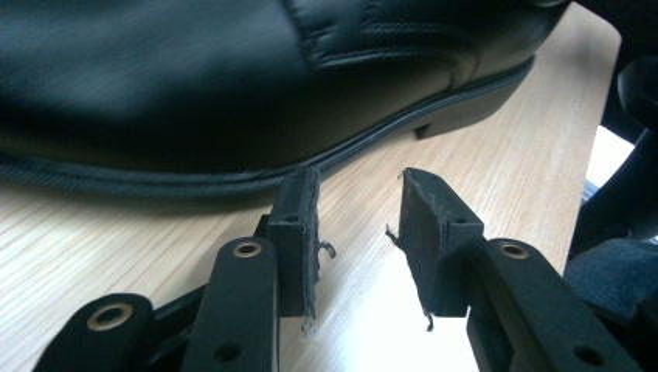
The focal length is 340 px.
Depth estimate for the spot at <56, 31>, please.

approximately 97 millimeters

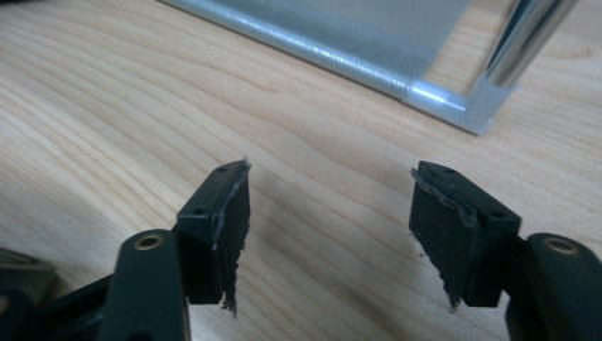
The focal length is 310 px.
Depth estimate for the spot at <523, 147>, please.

approximately 127 millimeters

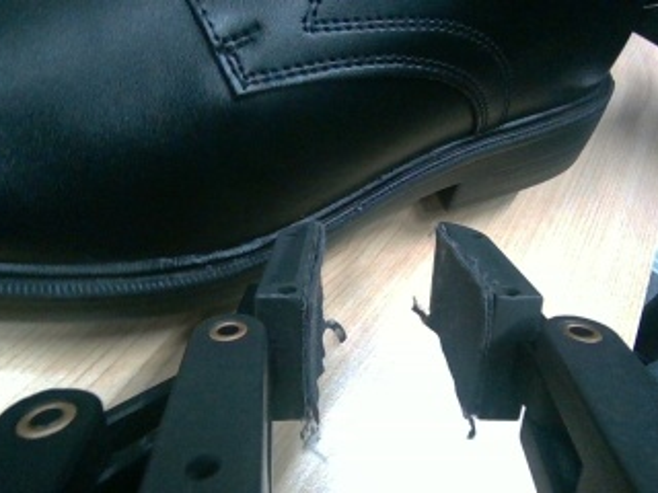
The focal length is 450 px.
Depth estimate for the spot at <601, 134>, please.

approximately 257 millimeters

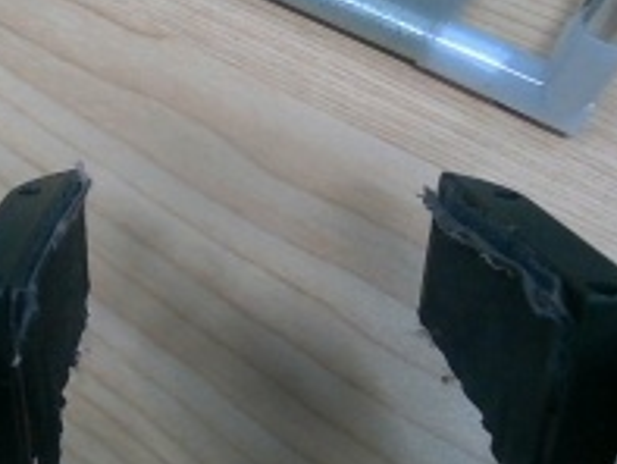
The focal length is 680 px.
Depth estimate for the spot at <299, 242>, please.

approximately 138 millimeters

